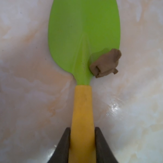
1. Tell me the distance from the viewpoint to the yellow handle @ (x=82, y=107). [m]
0.083 meters
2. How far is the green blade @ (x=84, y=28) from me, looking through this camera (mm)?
94 millimeters
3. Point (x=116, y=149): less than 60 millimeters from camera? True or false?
false
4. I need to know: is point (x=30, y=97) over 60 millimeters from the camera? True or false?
true
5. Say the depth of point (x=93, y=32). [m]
0.095 meters
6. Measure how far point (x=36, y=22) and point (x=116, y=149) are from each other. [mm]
157 millimeters
